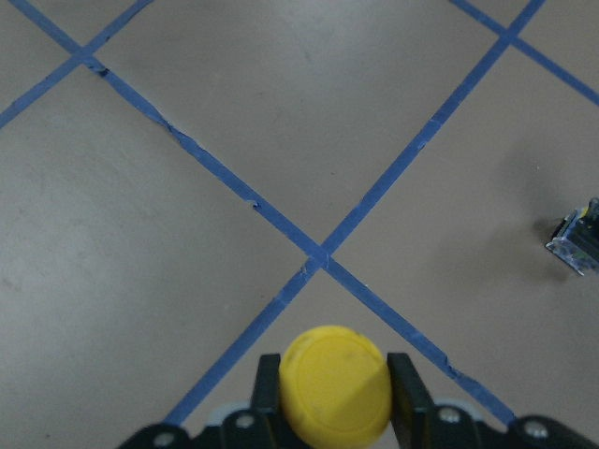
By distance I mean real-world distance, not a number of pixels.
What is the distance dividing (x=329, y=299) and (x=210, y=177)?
11.9cm

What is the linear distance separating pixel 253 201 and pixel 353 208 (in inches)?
2.76

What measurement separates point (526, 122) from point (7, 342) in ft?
1.277

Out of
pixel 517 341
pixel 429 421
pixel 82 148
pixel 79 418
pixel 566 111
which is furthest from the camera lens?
pixel 566 111

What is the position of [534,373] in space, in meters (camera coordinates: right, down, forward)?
(0.149, 0.096, 0.278)

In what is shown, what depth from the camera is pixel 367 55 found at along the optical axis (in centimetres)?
33.9

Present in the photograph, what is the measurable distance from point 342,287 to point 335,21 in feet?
0.696

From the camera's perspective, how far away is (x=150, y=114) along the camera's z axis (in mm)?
318

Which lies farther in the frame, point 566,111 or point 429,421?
point 566,111

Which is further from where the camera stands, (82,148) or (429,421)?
(82,148)

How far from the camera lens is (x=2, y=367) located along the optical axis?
26.8cm

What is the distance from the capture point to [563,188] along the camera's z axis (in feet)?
1.029

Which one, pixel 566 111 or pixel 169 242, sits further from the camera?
pixel 566 111

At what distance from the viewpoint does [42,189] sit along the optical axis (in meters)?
0.301

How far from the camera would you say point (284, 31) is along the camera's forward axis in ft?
1.124

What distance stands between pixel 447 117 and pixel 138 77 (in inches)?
9.21

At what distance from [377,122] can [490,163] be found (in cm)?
8.7

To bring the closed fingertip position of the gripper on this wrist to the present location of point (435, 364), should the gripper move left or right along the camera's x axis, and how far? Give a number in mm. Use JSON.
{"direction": "right", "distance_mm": 74}

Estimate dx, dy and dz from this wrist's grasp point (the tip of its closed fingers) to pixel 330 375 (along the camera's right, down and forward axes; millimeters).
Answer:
(-3, -11, -27)

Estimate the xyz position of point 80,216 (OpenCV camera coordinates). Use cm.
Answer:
(-15.0, -0.5, 29.6)

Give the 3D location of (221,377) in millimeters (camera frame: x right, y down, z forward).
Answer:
(-50, 95, 271)

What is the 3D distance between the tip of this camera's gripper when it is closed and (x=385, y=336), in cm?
12.9

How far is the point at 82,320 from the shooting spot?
10.93 inches

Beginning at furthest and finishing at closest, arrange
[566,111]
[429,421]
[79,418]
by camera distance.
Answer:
[566,111] > [79,418] > [429,421]

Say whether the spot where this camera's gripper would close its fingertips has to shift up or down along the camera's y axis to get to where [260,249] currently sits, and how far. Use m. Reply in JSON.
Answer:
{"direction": "up", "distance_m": 0.041}

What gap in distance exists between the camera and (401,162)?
0.315 meters

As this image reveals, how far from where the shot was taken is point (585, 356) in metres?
0.282
